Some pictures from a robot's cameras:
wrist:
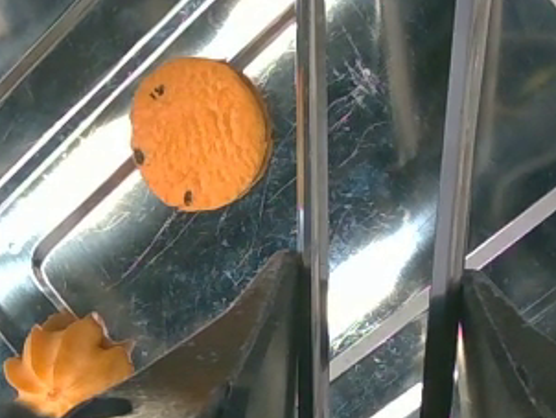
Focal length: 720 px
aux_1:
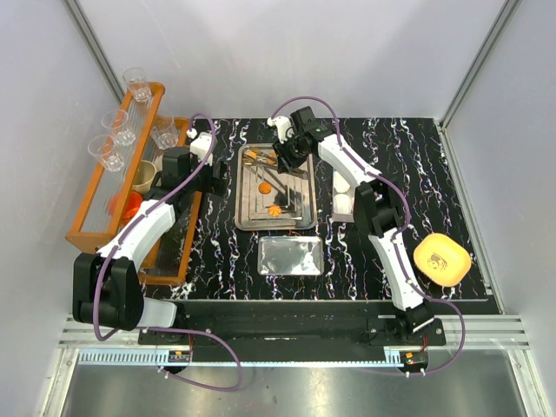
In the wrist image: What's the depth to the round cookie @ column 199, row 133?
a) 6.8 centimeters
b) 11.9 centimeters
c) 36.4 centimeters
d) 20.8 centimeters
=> d
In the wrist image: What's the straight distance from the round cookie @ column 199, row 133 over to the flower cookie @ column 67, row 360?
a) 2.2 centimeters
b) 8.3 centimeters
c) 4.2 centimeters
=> b
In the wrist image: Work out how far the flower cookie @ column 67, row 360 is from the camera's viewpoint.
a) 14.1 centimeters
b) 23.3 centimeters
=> b
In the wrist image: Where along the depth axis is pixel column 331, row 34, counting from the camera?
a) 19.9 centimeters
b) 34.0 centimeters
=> a
